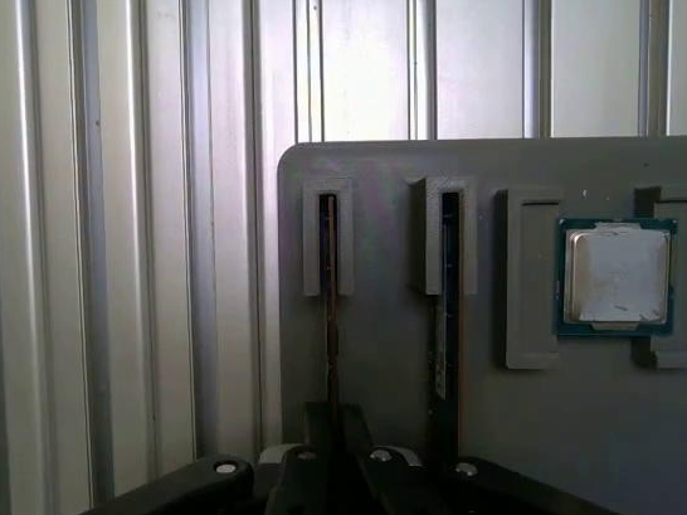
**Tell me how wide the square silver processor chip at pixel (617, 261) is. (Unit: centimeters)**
3.2 cm.

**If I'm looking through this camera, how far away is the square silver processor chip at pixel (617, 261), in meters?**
0.152 m.

